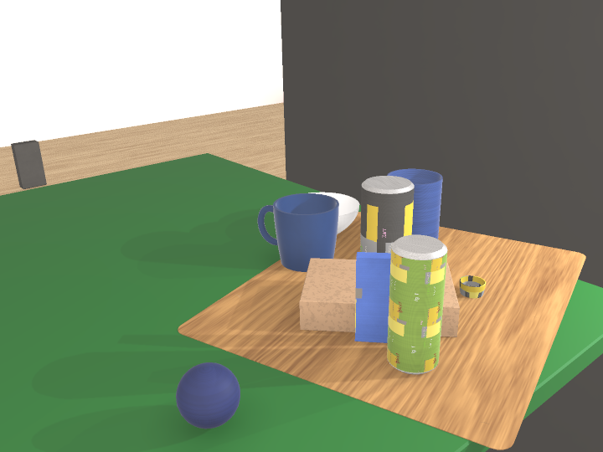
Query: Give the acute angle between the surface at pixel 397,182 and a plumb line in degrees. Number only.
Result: 90
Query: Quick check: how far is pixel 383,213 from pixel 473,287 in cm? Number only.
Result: 15.8
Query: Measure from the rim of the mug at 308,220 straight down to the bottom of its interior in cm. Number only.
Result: 8.4
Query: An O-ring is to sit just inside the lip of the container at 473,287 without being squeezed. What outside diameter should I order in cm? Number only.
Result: 3.0
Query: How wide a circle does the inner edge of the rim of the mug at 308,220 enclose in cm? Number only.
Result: 8.5
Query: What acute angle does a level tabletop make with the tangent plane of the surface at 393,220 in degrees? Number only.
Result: 90
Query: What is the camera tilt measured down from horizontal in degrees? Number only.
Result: 22
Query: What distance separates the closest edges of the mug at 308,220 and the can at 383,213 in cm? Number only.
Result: 3.5
